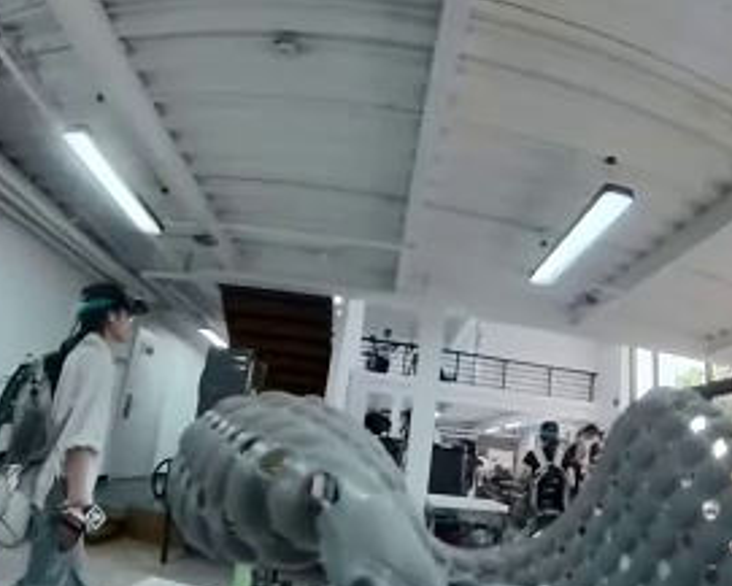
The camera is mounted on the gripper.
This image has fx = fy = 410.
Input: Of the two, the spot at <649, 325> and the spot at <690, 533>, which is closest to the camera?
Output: spot at <690, 533>
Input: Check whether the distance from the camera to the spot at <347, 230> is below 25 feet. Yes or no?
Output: yes
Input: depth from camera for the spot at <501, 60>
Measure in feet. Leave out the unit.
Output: 5.7
